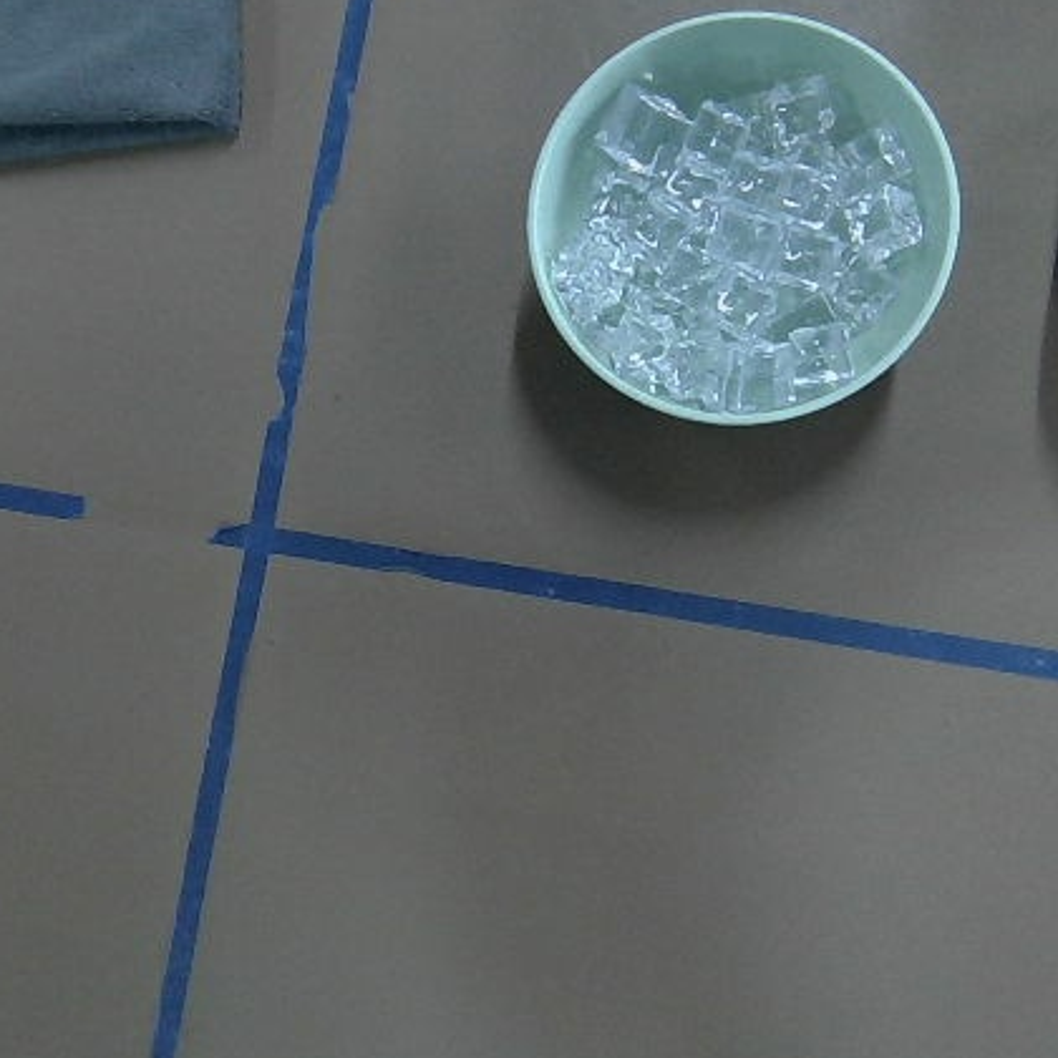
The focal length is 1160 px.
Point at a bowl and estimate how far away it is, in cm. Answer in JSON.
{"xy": [724, 56], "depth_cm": 39.0}
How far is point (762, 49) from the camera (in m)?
0.387
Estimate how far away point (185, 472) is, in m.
0.449
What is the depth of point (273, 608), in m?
0.439
